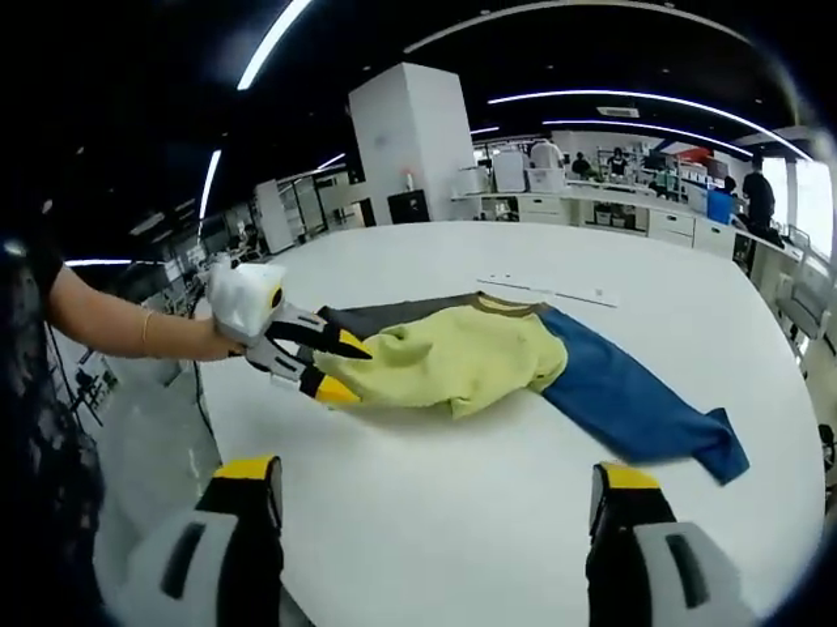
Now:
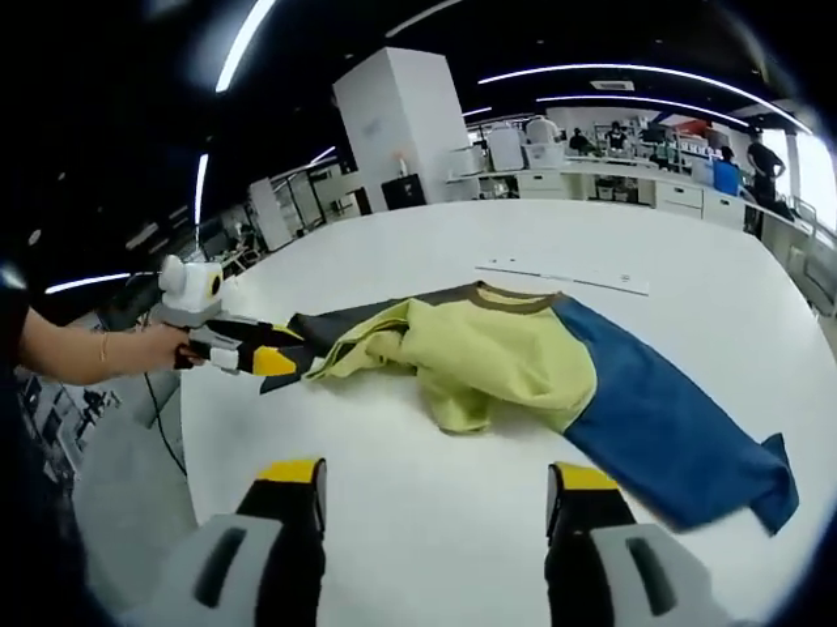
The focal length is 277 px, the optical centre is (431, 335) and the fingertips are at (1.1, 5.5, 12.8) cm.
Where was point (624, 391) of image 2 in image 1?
[588, 370]
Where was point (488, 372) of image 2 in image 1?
[484, 360]
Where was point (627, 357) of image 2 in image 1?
[592, 348]
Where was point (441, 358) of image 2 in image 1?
[448, 349]
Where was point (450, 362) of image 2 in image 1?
[455, 352]
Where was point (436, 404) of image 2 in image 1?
[439, 386]
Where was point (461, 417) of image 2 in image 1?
[461, 392]
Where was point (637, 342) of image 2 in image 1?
[601, 339]
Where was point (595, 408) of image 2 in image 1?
[565, 378]
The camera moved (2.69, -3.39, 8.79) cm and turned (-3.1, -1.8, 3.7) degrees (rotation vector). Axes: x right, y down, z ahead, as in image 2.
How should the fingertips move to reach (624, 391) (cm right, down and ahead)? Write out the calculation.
Same point in image 1: (588, 370)
Lens distortion: too large to triangulate
Estimated depth ~ 19.2 cm
Right of the camera ~ 16.6 cm
Down from the camera ~ 4.8 cm
From the fingertips = (right, down, depth) - fingertips = (16.6, 4.8, 19.2) - (1.1, 5.5, 12.8) = (15.5, -0.7, 6.4) cm
Between the fingers? no
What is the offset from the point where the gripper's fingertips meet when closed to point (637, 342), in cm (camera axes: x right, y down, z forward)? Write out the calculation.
Same point in image 1: (601, 339)
Lens distortion: too large to triangulate
Estimated depth ~ 23.1 cm
Right of the camera ~ 21.6 cm
Down from the camera ~ 0.8 cm
From the fingertips = (right, down, depth) - fingertips = (21.6, 0.8, 23.1) - (1.1, 5.5, 12.8) = (20.5, -4.7, 10.3) cm
Between the fingers? no
